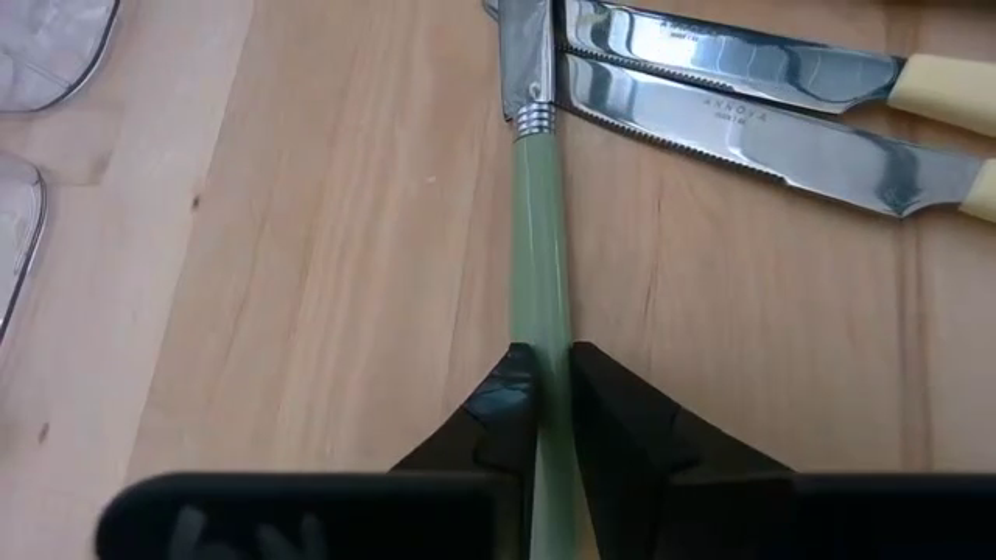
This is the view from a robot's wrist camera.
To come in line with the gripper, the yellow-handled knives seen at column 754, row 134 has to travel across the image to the left.
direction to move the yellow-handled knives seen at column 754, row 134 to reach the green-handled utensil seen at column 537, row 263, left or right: left
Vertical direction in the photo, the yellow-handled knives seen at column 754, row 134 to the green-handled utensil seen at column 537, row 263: down.
